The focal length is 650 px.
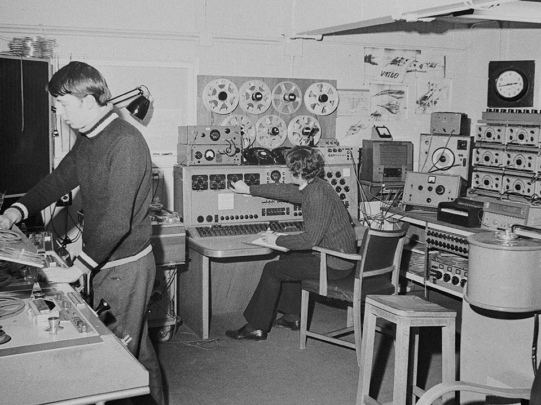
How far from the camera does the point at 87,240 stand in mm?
2625

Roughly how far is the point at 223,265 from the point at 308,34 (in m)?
2.05

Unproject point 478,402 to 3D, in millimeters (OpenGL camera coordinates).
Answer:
(1035, -999, -3267)

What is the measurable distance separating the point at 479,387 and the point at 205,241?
8.43 feet

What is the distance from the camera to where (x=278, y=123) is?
5.49m

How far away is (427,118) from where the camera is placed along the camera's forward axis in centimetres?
622

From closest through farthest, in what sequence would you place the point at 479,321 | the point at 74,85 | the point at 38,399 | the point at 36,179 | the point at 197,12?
the point at 38,399 → the point at 74,85 → the point at 479,321 → the point at 36,179 → the point at 197,12

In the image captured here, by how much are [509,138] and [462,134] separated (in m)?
0.60

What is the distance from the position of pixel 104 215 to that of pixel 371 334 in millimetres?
1494

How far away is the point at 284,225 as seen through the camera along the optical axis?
5088mm

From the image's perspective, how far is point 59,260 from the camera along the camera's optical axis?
120 inches

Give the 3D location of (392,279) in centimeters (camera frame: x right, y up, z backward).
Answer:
(82, -52, -441)

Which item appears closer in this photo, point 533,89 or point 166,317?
point 166,317

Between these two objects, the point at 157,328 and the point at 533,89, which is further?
the point at 533,89

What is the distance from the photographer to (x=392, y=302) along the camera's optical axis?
126 inches

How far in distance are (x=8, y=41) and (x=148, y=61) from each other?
3.31 ft

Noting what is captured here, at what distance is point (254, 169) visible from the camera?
5088mm

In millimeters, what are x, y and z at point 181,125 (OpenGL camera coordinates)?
(-705, 611, -5141)

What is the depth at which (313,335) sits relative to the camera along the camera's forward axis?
4.49 meters

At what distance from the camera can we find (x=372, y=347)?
327cm

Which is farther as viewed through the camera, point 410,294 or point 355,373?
point 410,294

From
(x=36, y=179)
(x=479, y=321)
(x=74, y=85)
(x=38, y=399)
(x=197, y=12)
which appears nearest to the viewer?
(x=38, y=399)

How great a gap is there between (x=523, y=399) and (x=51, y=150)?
10.3 feet
